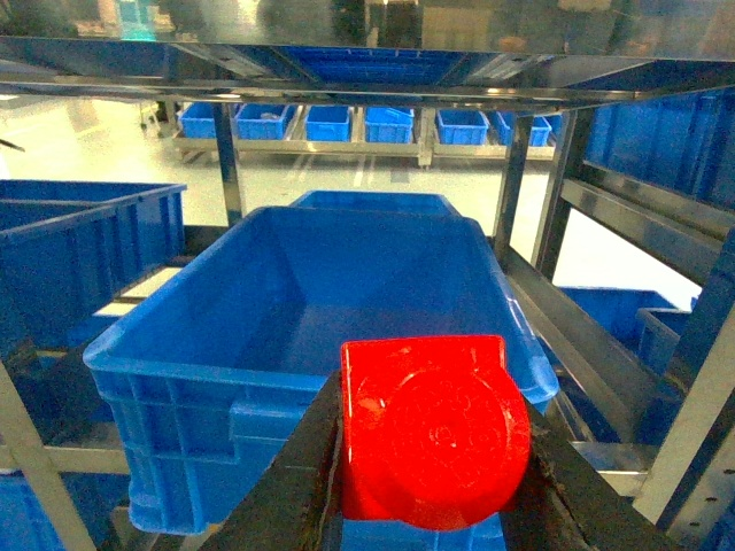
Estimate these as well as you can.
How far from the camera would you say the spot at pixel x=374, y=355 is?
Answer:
7.7 centimeters
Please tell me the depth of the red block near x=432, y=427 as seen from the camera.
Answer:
7.0 centimeters
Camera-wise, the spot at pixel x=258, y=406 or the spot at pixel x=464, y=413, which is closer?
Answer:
the spot at pixel x=464, y=413
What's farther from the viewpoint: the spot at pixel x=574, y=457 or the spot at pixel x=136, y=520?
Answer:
the spot at pixel x=136, y=520
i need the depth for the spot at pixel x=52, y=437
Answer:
47.7 centimeters
